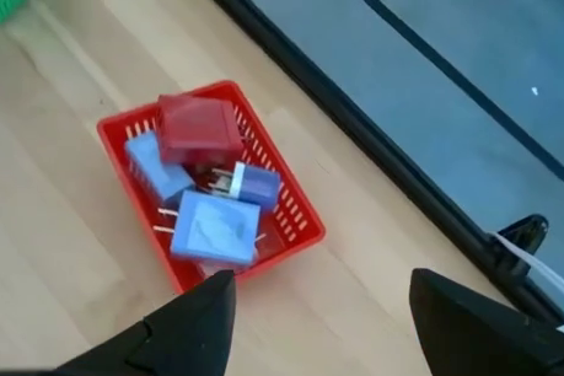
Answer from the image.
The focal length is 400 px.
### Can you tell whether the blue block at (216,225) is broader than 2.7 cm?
Yes.

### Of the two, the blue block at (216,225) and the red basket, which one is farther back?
The red basket.

